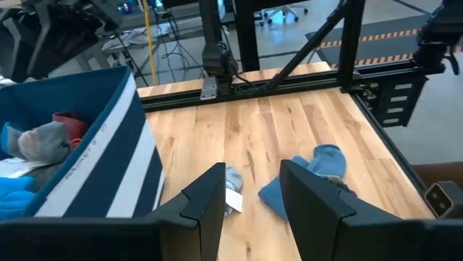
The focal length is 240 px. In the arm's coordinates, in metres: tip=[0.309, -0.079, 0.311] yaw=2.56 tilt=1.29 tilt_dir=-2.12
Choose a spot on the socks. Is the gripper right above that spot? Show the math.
Socks: pixel (232, 178)
Where the gripper would land: below the picture
Gap right in the picture ≈ -0.050 m
Gap up in the picture ≈ 0.259 m
Picture right, in the arm's axes = (cos(yaw), sin(yaw)) = (cos(2.56), sin(2.56)) = (-0.836, 0.549)
Picture up, in the arm's axes = (-sin(yaw), cos(yaw)) = (-0.549, -0.836)
Move = gap right × picture right + gap up × picture up = -0.050 × (-0.836, 0.549) + 0.259 × (-0.549, -0.836) = (-0.100, -0.244) m
New position = tip + move = (0.309, -0.079) + (-0.100, -0.244) = (0.209, -0.323) m
Length of the move = √((-0.100)² + (-0.244)²) = 0.264 m
Lined up (within 0.02 m)? 0.264 ≥ 0.02, so no
